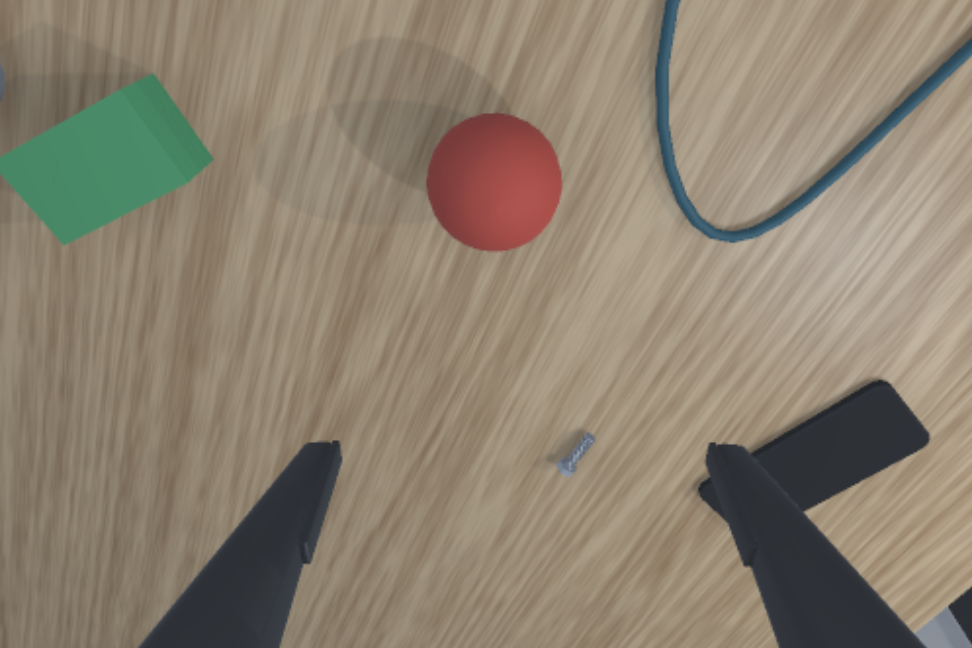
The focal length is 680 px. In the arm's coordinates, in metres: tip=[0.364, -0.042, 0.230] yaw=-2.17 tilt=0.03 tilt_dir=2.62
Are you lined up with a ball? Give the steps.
Ball: at (493, 183)
Spot straight below the gripper: (513, 197)
Gap right in the picture ≈ -0.009 m
Gap up in the picture ≈ 0.007 m
Picture right, in the arm's axes = (cos(yaw), sin(yaw)) = (cos(-2.17), sin(-2.17)) = (-0.564, -0.826)
Picture up, in the arm's axes = (-sin(yaw), cos(yaw)) = (0.826, -0.564)
Move = gap right * picture right + gap up * picture up = -0.009 * (-0.564, -0.826) + 0.007 * (0.826, -0.564) = (0.011, 0.003) m
Goal = tip + move = (0.364, -0.042) + (0.011, 0.003) = (0.375, -0.039) m
Distance to move = sqrt(0.011^2 + 0.003^2) = 0.011 m
Lined up (within 0.02 m)? 0.011 < 0.02, so yes
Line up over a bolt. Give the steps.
Bolt: at (577, 453)
Spot straight below the gripper: (513, 197)
Gap right in the picture ≈ 0.047 m
Gap up in the picture ≈ -0.204 m
Picture right, in the arm's axes = (cos(yaw), sin(yaw)) = (cos(-2.17), sin(-2.17)) = (-0.564, -0.826)
Picture up, in the arm's axes = (-sin(yaw), cos(yaw)) = (0.826, -0.564)
Move = gap right * picture right + gap up * picture up = 0.047 * (-0.564, -0.826) + (-0.204) * (0.826, -0.564) = (-0.195, 0.076) m
Goal = tip + move = (0.364, -0.042) + (-0.195, 0.076) = (0.169, 0.034) m
Distance to move = sqrt((-0.195)^2 + 0.076^2) = 0.209 m
Lined up already (within 0.02 m)? 0.209 >= 0.02, so no
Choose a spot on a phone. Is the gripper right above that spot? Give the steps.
Phone: at (838, 447)
Spot straight below the gripper: (513, 197)
Gap right in the picture ≈ 0.223 m
Gap up in the picture ≈ -0.199 m
Picture right, in the arm's axes = (cos(yaw), sin(yaw)) = (cos(-2.17), sin(-2.17)) = (-0.564, -0.826)
Picture up, in the arm's axes = (-sin(yaw), cos(yaw)) = (0.826, -0.564)
Move = gap right * picture right + gap up * picture up = 0.223 * (-0.564, -0.826) + (-0.199) * (0.826, -0.564) = (-0.290, -0.072) m
Goal = tip + move = (0.364, -0.042) + (-0.290, -0.072) = (0.074, -0.114) m
Distance to move = sqrt((-0.290)^2 + (-0.072)^2) = 0.299 m
Lined up (within 0.02 m)? 0.299 >= 0.02, so no
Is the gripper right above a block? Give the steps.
Block: at (106, 161)
Spot straight below the gripper: (513, 197)
Gap right in the picture ≈ -0.197 m
Gap up in the picture ≈ 0.007 m
Picture right, in the arm's axes = (cos(yaw), sin(yaw)) = (cos(-2.17), sin(-2.17)) = (-0.564, -0.826)
Picture up, in the arm's axes = (-sin(yaw), cos(yaw)) = (0.826, -0.564)
Move = gap right * picture right + gap up * picture up = -0.197 * (-0.564, -0.826) + 0.007 * (0.826, -0.564) = (0.117, 0.159) m
Goal = tip + move = (0.364, -0.042) + (0.117, 0.159) = (0.481, 0.117) m
Distance to move = sqrt(0.117^2 + 0.159^2) = 0.197 m
Lined up (within 0.02 m)? 0.197 >= 0.02, so no
